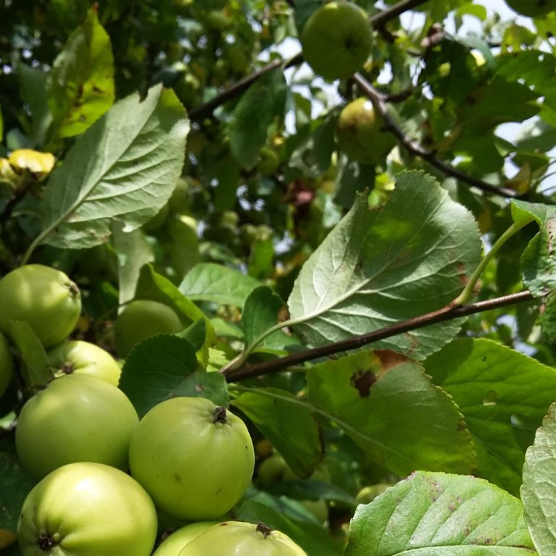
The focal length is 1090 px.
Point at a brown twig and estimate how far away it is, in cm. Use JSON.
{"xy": [374, 337], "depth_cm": 42.2}
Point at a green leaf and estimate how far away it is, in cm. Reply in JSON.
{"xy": [443, 550], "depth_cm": 32.8}
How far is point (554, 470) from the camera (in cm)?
29.4
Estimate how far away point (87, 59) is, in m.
0.514
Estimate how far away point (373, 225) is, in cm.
42.8
